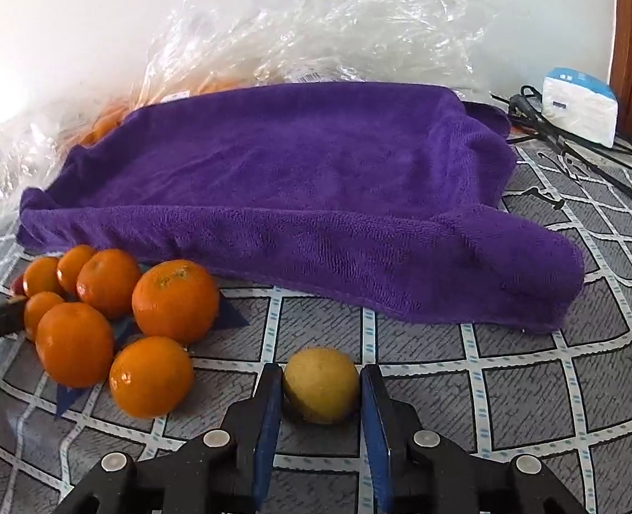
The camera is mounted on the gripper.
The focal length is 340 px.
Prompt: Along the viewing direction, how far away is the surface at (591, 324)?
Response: Around 11.6 cm.

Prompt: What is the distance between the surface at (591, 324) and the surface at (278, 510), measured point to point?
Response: Around 15.2 cm.

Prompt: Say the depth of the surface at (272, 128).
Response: Around 29.6 cm.

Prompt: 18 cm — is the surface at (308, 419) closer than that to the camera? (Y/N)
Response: Y.

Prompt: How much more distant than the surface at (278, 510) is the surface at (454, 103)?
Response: Around 14.3 cm.

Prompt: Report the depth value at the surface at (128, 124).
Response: Around 31.2 cm.

